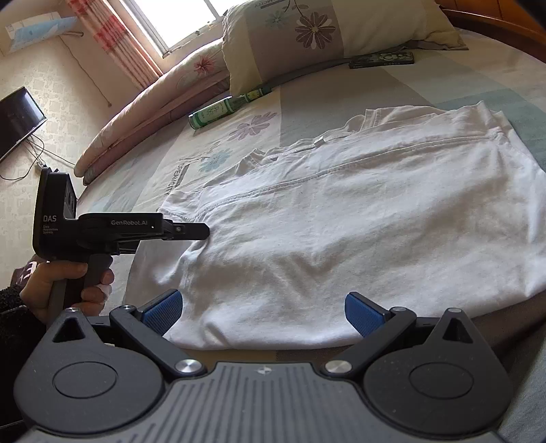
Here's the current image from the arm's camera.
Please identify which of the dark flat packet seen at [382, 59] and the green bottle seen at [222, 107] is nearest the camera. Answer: dark flat packet
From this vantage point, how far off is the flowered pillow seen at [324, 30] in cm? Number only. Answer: 46.2
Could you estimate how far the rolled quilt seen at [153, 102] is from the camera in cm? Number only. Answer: 87.2
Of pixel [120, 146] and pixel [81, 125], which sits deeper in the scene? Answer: pixel [81, 125]
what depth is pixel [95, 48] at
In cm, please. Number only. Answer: 173.5
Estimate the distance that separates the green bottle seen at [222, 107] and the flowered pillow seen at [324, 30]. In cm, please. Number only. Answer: 34.2
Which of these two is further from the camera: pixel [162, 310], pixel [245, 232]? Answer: pixel [245, 232]
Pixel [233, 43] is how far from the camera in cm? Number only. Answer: 57.2
